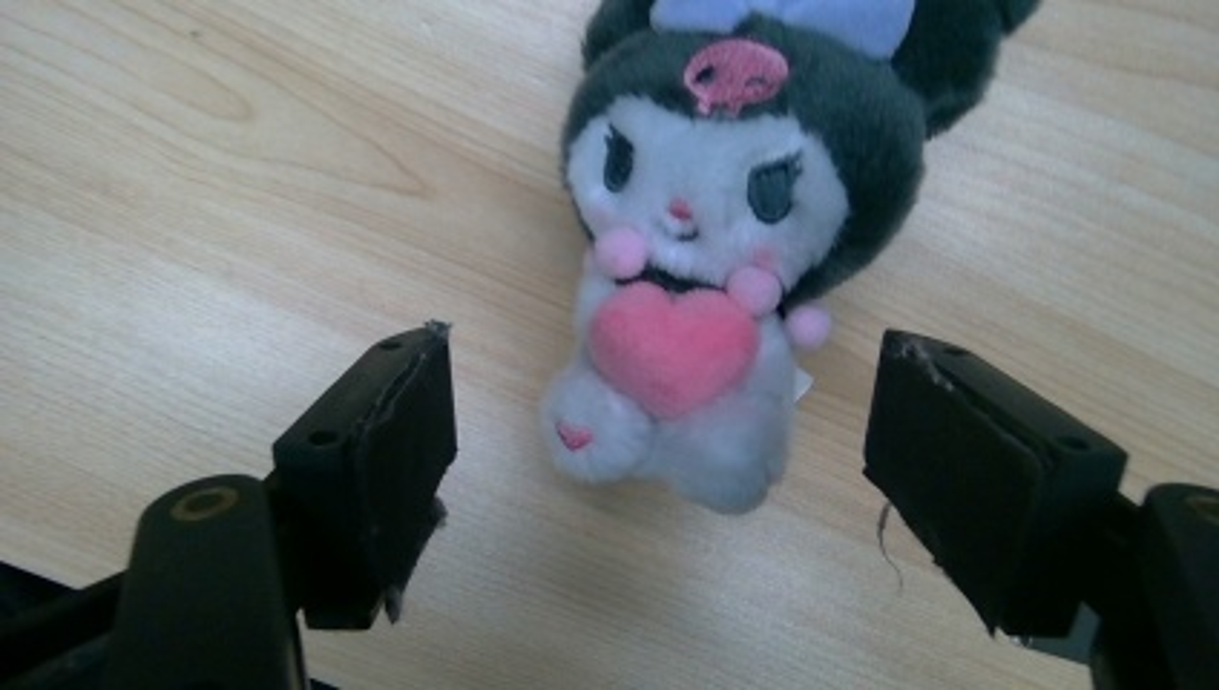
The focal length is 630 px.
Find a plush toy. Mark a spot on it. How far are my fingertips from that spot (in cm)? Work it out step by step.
Where the fingertips would meet: pixel (657, 392), depth ≈ 11.2 cm
Plush toy: pixel (705, 260), depth ≈ 11.8 cm
Forward = object depth − fingertip depth = 11.8 − 11.2 = 0.6 cm
Right of the fingertips ≈ 1.0 cm
Down from the fingertips ≈ -2.5 cm
Total distance = √(forward² + right² + down²) = √(0.6² + 1.0² + (-2.5)²) = 2.8 cm
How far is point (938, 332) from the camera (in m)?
0.166
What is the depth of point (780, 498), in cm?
16.9
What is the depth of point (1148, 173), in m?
0.163
